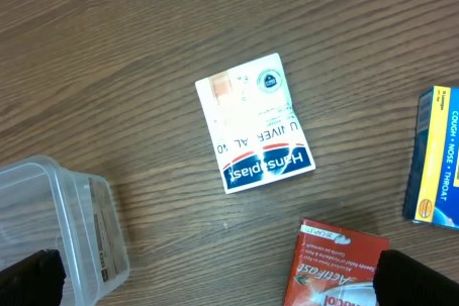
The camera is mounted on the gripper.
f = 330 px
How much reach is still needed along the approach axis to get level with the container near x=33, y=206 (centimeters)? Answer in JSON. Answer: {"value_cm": 22.7}
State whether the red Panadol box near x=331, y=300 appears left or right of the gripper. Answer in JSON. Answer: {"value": "right"}
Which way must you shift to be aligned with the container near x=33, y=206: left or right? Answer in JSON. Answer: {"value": "left"}
